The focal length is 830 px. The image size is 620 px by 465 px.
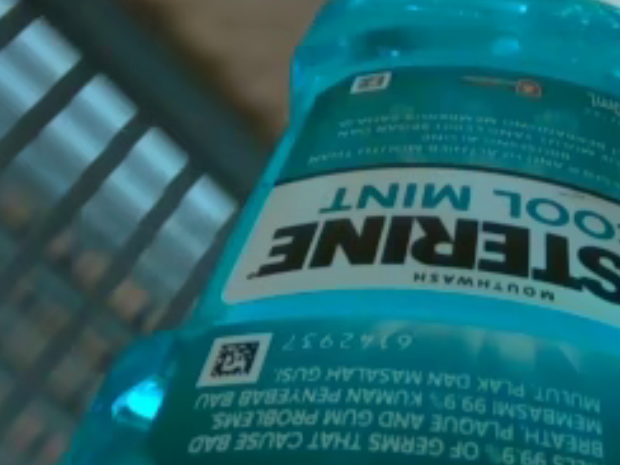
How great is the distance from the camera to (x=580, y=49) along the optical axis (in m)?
0.117

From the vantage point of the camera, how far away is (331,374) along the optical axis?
0.071 metres

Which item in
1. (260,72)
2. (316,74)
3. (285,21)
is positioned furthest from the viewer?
(260,72)

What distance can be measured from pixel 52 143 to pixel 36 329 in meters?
0.083

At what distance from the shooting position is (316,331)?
0.076 metres

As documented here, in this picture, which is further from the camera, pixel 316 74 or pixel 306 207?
pixel 316 74

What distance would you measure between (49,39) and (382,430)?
0.380 m

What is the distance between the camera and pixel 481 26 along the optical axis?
12.0 centimetres

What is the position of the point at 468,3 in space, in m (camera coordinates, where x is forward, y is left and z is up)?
(0.122, -0.024, 0.035)

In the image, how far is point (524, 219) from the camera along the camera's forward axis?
9.2 cm

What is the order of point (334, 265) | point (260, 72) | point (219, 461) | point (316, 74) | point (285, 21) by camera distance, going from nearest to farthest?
1. point (219, 461)
2. point (334, 265)
3. point (316, 74)
4. point (285, 21)
5. point (260, 72)

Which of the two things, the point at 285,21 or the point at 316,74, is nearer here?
the point at 316,74

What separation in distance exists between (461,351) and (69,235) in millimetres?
349

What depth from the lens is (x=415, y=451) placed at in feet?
0.208

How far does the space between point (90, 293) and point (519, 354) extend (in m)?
0.350

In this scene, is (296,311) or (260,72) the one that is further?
(260,72)

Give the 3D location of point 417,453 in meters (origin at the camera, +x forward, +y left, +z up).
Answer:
(0.064, -0.008, -0.017)

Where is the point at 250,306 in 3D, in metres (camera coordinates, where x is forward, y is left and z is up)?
(0.089, 0.006, -0.008)

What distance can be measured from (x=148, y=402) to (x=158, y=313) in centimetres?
35.0

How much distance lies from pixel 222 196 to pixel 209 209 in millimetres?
12

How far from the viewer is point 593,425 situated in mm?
65

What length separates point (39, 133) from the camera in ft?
1.308

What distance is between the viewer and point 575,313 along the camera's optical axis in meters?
0.082
